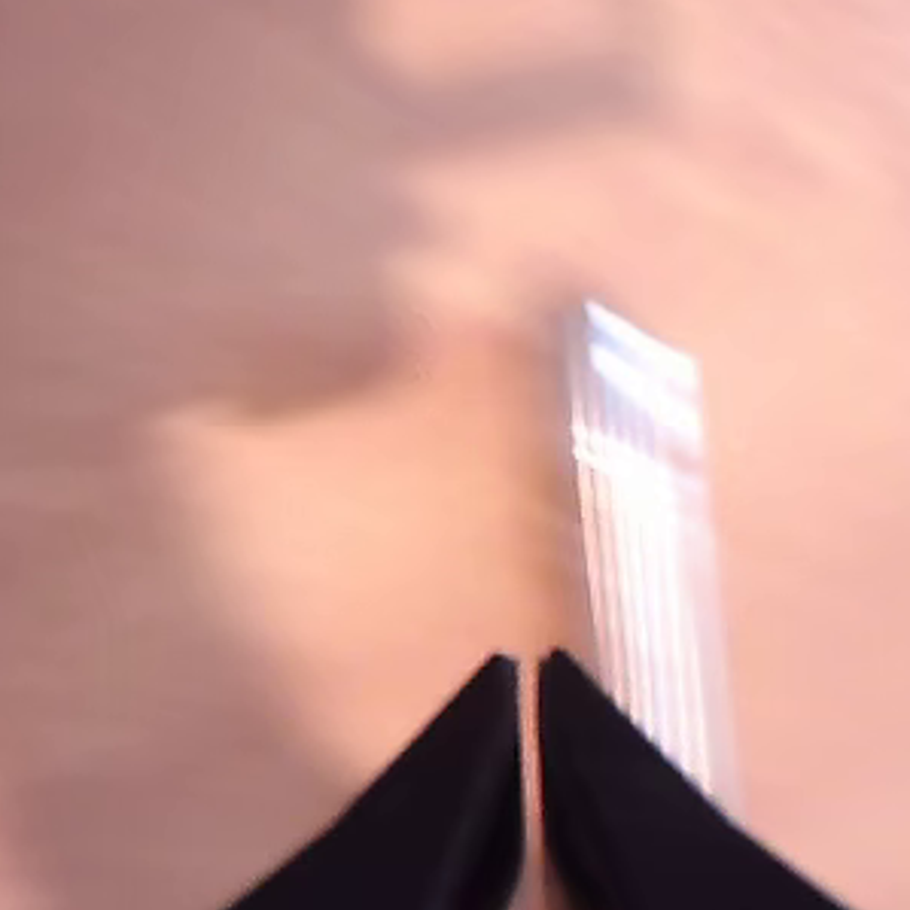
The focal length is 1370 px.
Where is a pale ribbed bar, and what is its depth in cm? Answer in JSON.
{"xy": [643, 549], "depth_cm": 24.7}
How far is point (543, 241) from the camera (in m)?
0.235
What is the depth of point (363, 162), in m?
0.226
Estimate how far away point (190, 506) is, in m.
0.228
